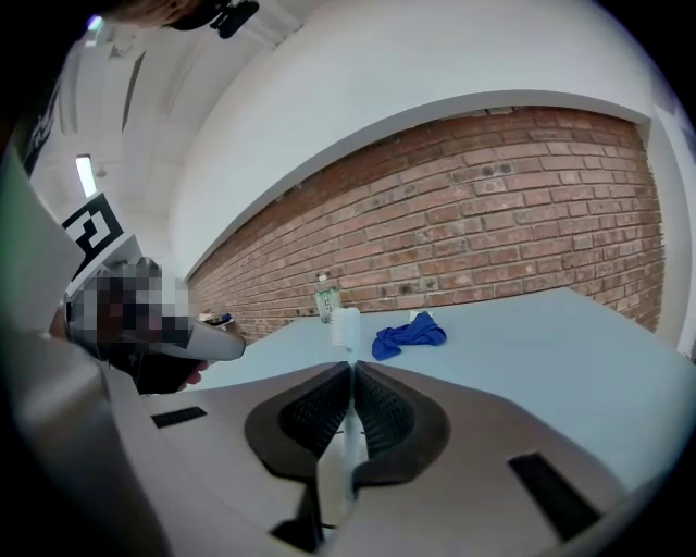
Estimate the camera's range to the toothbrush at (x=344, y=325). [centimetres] 10.4 centimetres
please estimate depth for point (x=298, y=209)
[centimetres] 80.1 centimetres
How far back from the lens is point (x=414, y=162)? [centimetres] 51.8 centimetres
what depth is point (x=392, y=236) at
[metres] 0.618 metres
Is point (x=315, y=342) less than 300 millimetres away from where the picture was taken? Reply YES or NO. NO
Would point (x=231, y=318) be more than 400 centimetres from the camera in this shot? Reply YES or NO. NO
